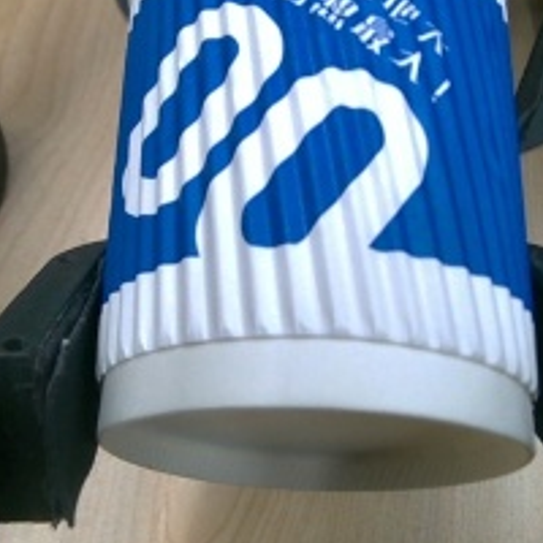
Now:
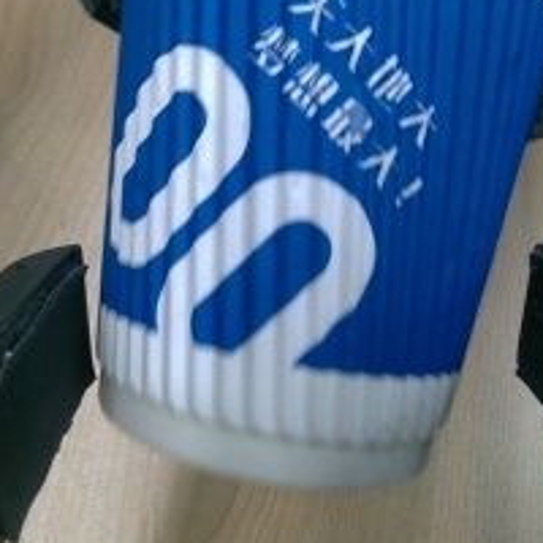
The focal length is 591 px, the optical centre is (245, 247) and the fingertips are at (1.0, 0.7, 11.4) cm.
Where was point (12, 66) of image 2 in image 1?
[38, 97]
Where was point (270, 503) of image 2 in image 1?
[272, 502]
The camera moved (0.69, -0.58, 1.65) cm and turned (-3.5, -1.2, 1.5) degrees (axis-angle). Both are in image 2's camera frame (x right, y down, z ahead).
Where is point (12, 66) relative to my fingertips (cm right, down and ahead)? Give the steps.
Match in image 1: (38, 97)
Lens distortion: small
Without the rotation = (38, 97) rotated by (3.5, 1.2, -1.5) degrees = (44, 65)
Shift in x = 44 - 12 = 32 px
Pixels from centre = 44 - 245 = -201 px
Depth = (focal length * move right - pixels from centre * move ahead) / shift = (591 * 0.69 - (-201) * 1.65) / 32 = (407.79 - (-331.65)) / 32 = 739.44 / 32 = 23.1 cm
Right of the camera = (x - centre x) * depth / focal length = (12 - 245) * 23.1 / 591 = -9.1 cm
Down from the camera = (y - centre y) * depth / focal length = (66 - 247) * 23.1 / 591 = -7.1 cm
From the fingertips = (right, down, depth) - fingertips = (-9.1, -7.1, 23.1) - (1.0, 0.7, 11.4) = (-10.1, -7.8, 11.7) cm
Between the fingers? no
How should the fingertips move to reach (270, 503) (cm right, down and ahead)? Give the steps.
Match in image 1: (272, 502)
Lens distortion: small
Without the rotation = (272, 502) rotated by (3.5, 1.2, -1.5) degrees = (290, 460)
Shift in y = 460 - 503 = -43 px
Pixels from centre = 460 - 247 = 213 px
Depth = (focal length * move down - pixels from centre * move ahead) / shift = (591 * (-0.58) - 213 * 1.65) / (-43) = (-342.78 - 351.45) / (-43) = -694.23 / (-43) = 16.1 cm
Right of the camera = (x - centre x) * depth / focal length = (270 - 245) * 16.1 / 591 = 0.7 cm
Down from the camera = (y - centre y) * depth / focal length = (503 - 247) * 16.1 / 591 = 7.0 cm
From the fingertips = (right, down, depth) - fingertips = (0.7, 7.0, 16.1) - (1.0, 0.7, 11.4) = (-0.3, 6.3, 4.7) cm
Between the fingers? no
